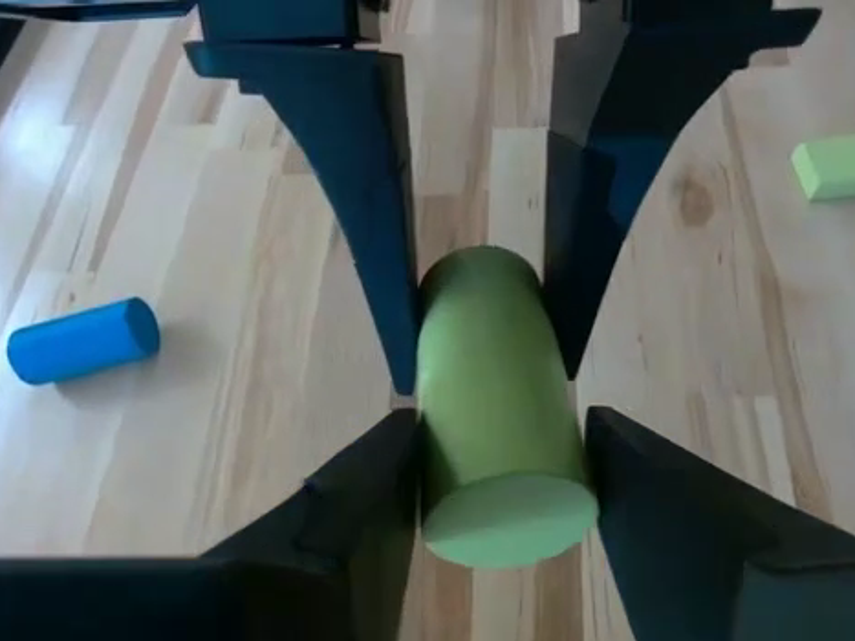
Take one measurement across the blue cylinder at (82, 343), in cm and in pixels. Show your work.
Real span ~ 3.2 cm
Opposite edges: (74, 311), (90, 373)
Apparent span = sqrt((90 - 74)**2 + (373 - 311)**2) = 64 px
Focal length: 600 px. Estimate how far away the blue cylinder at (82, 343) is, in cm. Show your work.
Distance = focal length * real span / apparent span = 600 * 3.2 / 64 = 30.0 cm
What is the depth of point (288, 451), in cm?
27.9
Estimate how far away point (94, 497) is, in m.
0.279
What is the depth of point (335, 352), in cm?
29.9
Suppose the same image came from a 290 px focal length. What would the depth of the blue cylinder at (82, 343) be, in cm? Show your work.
Distance = focal length * real span / apparent span = 290 * 3.2 / 64 = 14.5 cm
